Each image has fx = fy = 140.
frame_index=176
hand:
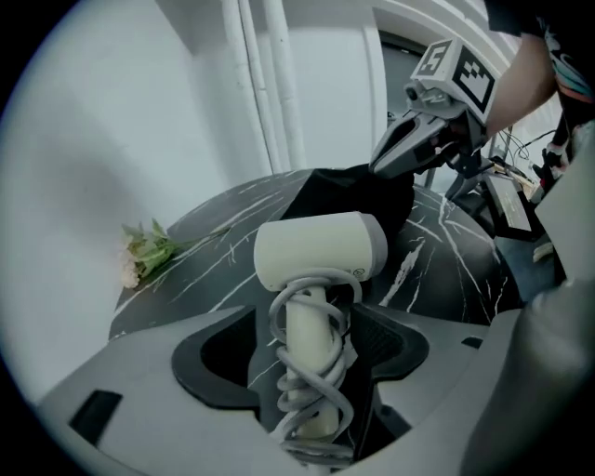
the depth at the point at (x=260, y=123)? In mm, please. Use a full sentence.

The point at (x=260, y=123) lies at roughly 534 mm from the camera.

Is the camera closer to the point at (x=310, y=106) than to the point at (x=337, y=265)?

No.

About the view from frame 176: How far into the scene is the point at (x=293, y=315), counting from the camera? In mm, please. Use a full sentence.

As far as I can tell, the point at (x=293, y=315) is 84 mm from the camera.

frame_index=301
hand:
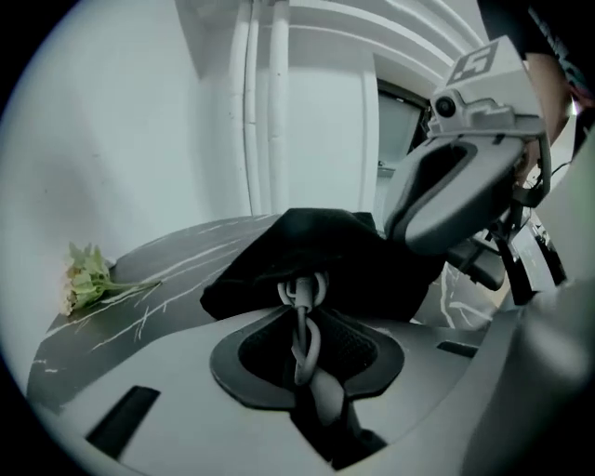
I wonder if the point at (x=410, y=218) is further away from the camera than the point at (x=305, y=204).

No.

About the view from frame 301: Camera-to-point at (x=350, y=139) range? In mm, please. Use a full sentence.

The z-distance from the camera to the point at (x=350, y=139) is 729 mm.

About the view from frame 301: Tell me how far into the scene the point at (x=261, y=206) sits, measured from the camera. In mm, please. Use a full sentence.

Seen from the camera, the point at (x=261, y=206) lies at a depth of 665 mm.

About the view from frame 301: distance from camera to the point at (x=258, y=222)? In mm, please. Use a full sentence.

The distance between the lens and the point at (x=258, y=222) is 414 mm.

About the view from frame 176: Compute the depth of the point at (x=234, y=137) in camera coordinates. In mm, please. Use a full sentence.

From where the picture was taken, the point at (x=234, y=137) is about 675 mm away.

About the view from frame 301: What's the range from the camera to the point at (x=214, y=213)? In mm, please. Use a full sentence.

Relative to the camera, the point at (x=214, y=213) sits at a depth of 796 mm.

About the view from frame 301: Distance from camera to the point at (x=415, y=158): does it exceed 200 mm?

No.

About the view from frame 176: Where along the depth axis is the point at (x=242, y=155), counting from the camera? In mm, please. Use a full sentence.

Seen from the camera, the point at (x=242, y=155) lies at a depth of 735 mm.

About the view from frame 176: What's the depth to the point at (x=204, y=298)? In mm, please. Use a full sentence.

From where the picture was taken, the point at (x=204, y=298) is about 158 mm away.

